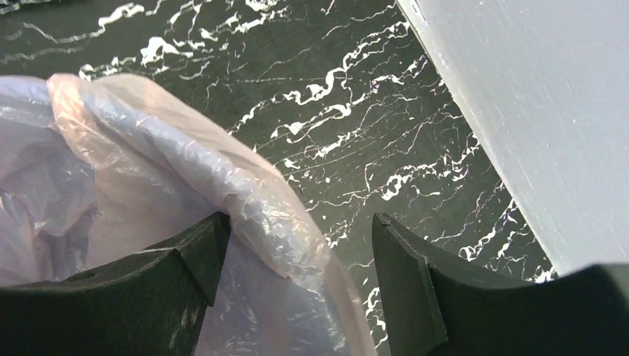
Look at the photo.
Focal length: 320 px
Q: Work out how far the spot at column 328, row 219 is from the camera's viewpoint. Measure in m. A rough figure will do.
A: I'd estimate 0.42 metres.
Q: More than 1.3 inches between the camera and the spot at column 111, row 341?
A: Yes
